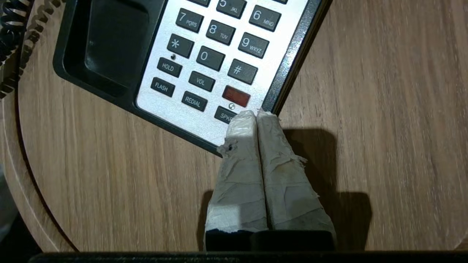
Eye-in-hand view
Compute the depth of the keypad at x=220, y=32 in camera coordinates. Maybe 13 cm.
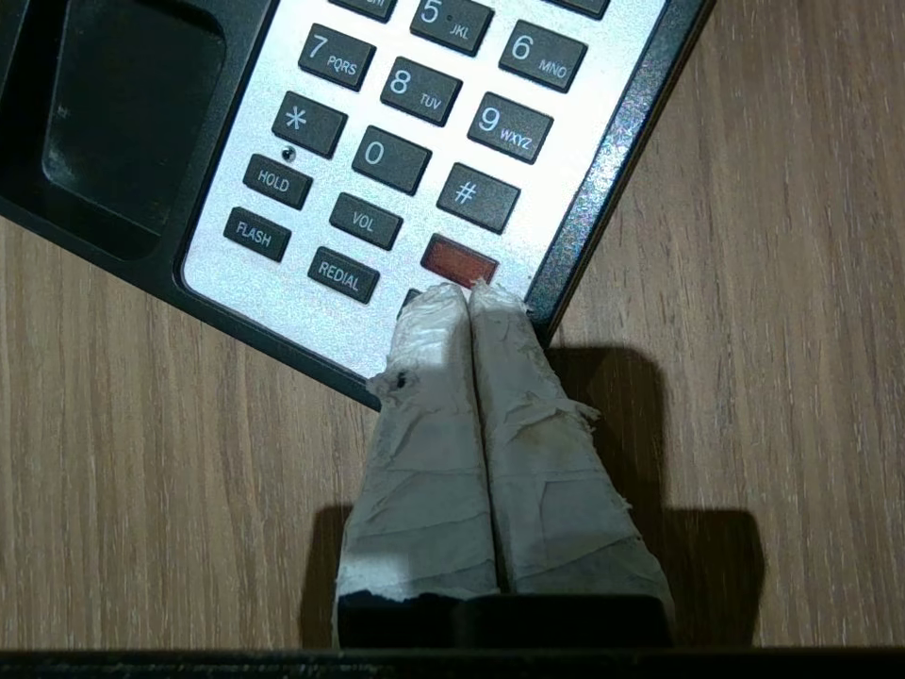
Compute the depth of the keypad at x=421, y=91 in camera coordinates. Maybe 13 cm.
